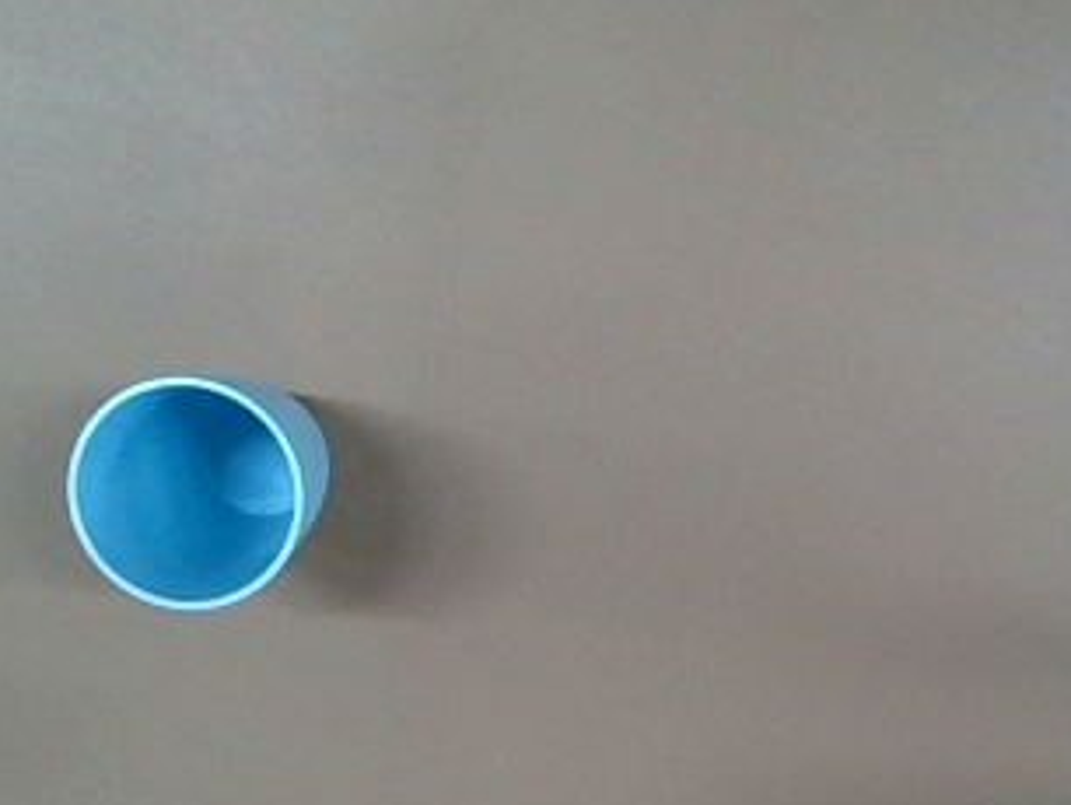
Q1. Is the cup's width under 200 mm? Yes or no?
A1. Yes.

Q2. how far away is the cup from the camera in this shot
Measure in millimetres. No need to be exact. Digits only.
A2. 529

